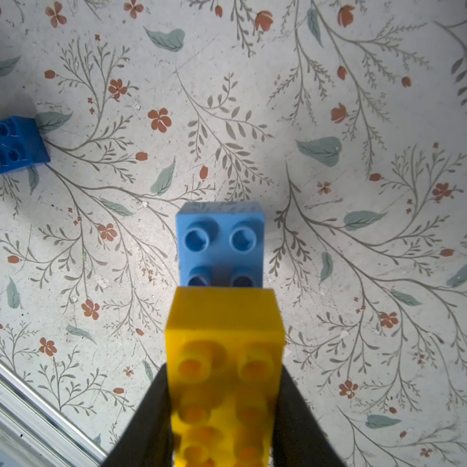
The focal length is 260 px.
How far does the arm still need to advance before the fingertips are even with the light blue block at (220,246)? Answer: roughly 1.5 cm
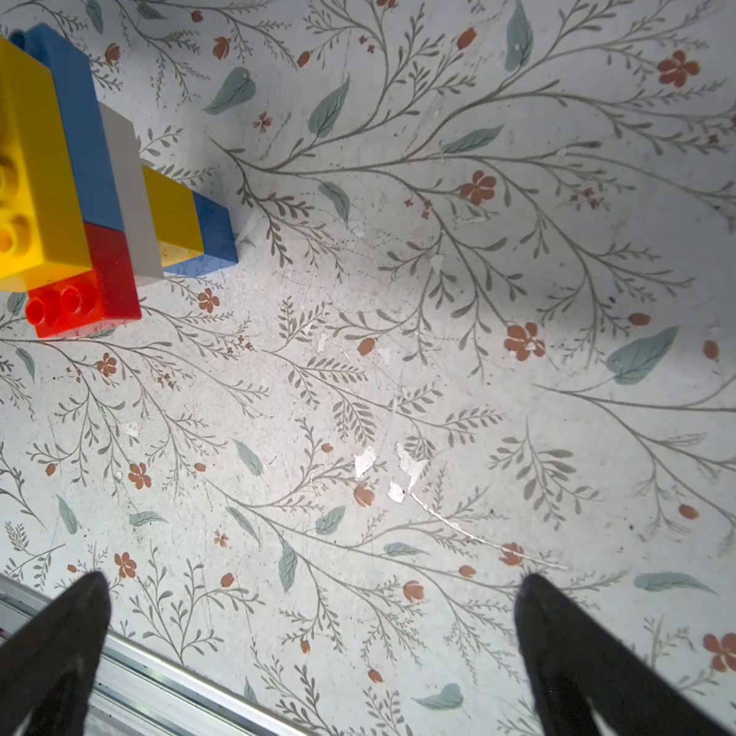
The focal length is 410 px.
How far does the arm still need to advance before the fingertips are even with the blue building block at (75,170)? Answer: roughly 8.7 cm
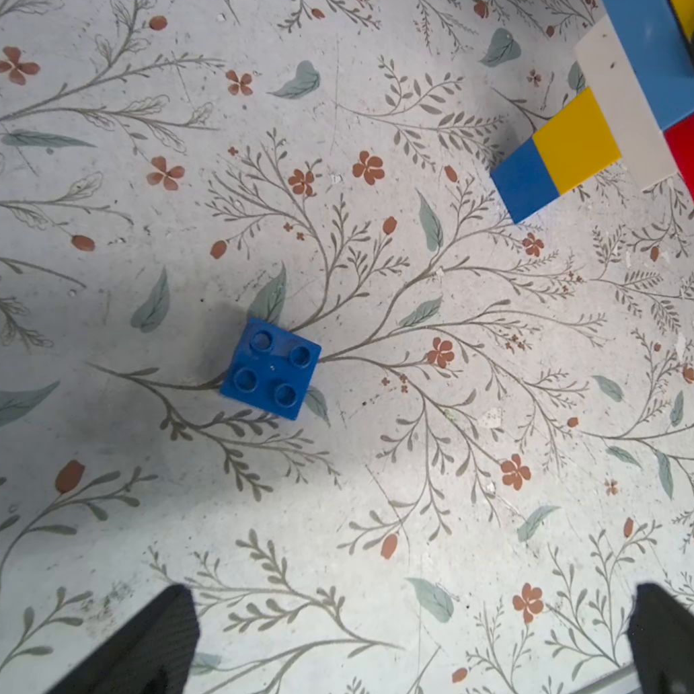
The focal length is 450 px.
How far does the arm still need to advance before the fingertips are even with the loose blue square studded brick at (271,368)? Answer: roughly 9.7 cm
